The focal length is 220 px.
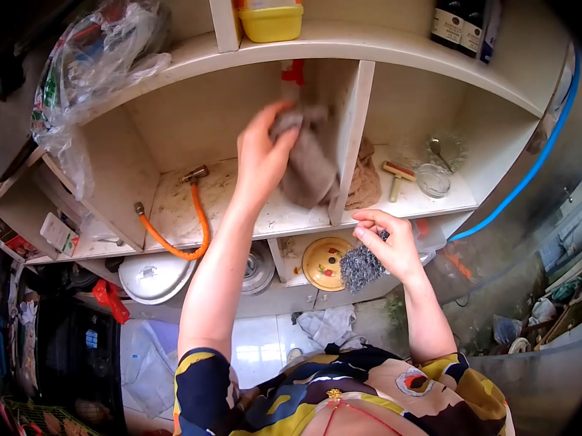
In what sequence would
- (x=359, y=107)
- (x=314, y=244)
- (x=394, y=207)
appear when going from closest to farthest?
(x=359, y=107), (x=394, y=207), (x=314, y=244)

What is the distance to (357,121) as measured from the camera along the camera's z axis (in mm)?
256

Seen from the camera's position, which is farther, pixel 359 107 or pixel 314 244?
pixel 314 244

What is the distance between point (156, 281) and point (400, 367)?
0.63 metres

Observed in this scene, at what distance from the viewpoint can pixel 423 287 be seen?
10.96 inches

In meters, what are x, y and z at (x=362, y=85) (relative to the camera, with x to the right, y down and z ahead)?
(0.081, -0.152, 0.214)

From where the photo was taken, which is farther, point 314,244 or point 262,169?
point 314,244

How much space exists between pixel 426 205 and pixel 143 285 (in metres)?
0.82

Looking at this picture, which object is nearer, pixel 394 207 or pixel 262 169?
pixel 262 169

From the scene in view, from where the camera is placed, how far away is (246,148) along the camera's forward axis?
0.26m

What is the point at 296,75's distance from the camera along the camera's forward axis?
35.7cm

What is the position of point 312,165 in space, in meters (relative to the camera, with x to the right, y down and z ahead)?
(0.031, -0.077, 0.321)

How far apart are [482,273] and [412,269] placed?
1705mm

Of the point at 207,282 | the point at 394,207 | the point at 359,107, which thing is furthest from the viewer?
the point at 394,207

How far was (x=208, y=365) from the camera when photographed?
22.3 centimetres

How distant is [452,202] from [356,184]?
29.8 cm

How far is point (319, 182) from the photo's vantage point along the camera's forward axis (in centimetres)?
34.0

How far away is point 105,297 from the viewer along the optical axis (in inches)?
22.81

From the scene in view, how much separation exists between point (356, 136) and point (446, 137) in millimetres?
463

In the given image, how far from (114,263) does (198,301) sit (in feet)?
1.87

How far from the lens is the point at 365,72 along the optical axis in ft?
0.65

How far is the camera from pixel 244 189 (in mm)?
267

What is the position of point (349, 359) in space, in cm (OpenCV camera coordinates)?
(10.7, 25.4, 33.6)
